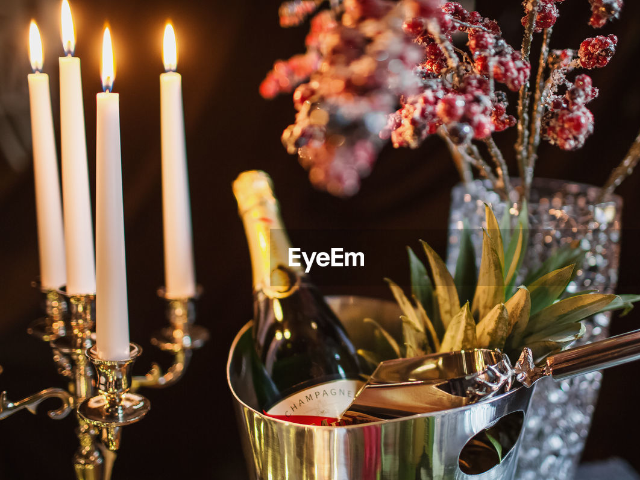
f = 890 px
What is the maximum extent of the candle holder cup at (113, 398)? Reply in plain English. Probably 6.7 cm.
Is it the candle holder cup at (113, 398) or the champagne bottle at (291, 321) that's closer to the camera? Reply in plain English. The candle holder cup is closest.
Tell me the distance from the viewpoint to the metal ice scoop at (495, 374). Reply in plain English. The camera is 54.1 cm from the metal ice scoop at (495, 374).
